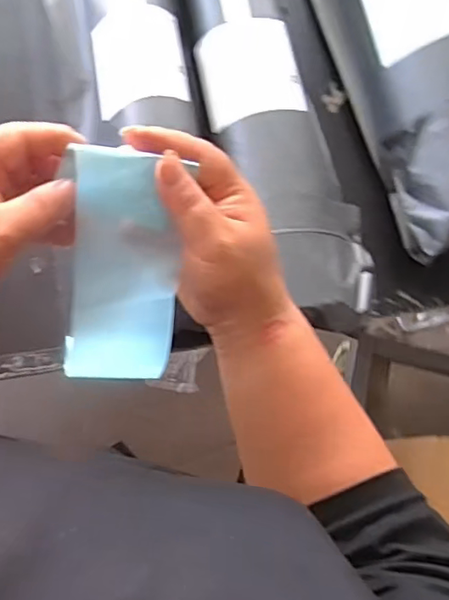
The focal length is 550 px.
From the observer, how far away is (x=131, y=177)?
32.0 cm

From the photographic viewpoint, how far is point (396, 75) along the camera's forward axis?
0.615 meters

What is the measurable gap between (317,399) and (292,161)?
0.261 meters

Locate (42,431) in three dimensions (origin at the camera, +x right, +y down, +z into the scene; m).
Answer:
(-0.476, 0.344, 1.349)

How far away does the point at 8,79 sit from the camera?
0.612 m

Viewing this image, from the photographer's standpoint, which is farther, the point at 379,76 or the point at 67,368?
the point at 379,76

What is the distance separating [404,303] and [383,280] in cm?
3.4

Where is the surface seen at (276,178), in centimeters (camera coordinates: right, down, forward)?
(4.2, -10.8, 51.8)

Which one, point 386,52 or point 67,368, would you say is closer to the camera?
point 67,368

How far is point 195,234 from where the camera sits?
0.318 m

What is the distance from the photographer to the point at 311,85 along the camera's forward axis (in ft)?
2.196

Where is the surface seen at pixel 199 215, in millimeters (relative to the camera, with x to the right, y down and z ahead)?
(-16, -47, 313)

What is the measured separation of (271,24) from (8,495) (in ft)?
1.667

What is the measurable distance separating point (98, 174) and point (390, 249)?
1.300 feet

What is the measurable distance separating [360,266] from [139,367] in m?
0.238

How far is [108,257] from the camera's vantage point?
1.112ft

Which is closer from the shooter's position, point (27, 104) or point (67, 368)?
point (67, 368)

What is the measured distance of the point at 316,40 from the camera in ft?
2.198

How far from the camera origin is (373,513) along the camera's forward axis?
1.113 ft

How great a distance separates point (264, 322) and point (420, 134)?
35.0 cm

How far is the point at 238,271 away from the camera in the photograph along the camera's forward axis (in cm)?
31.9
